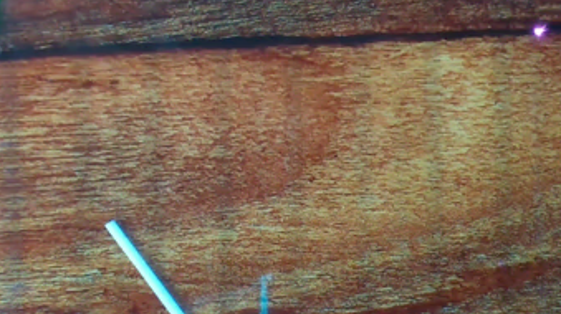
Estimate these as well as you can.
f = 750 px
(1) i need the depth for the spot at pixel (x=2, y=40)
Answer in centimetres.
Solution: 42.7
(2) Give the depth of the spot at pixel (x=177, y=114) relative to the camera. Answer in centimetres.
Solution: 42.7
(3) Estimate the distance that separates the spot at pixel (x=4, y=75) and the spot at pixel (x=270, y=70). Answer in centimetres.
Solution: 15.0
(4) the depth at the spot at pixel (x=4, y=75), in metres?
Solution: 0.427
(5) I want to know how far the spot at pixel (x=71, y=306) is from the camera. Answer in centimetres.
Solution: 42.6
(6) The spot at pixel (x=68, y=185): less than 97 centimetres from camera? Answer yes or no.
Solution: Yes.
